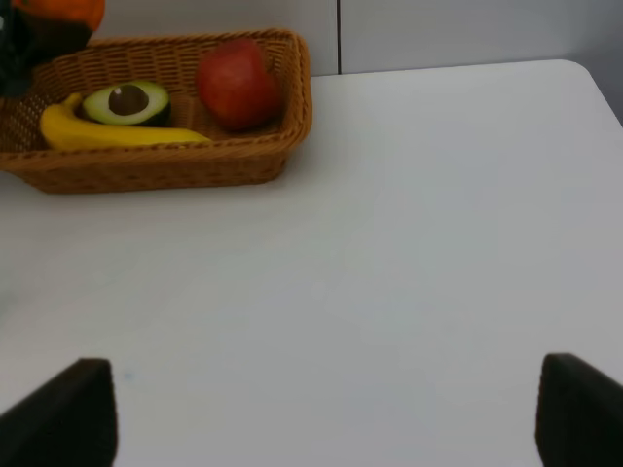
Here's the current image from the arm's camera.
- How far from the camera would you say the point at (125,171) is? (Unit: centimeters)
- ~50.9 cm.
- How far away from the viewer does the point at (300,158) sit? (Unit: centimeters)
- ~56.9 cm.
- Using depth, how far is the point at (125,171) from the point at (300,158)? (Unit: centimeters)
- ~16.3 cm.
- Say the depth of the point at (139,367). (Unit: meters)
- ~0.418 m.
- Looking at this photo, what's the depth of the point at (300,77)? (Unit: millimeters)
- ~549 mm.
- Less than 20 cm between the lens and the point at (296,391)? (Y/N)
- N.
